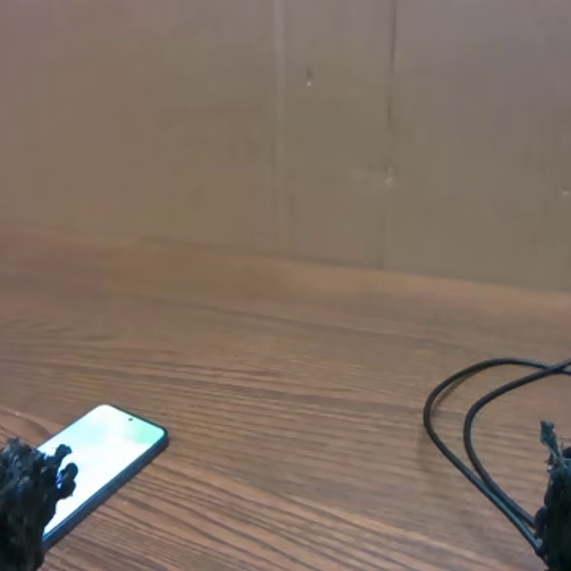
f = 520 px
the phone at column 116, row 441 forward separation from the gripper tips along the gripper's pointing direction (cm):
21
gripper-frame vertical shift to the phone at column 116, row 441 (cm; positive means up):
-18
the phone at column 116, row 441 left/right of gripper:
left
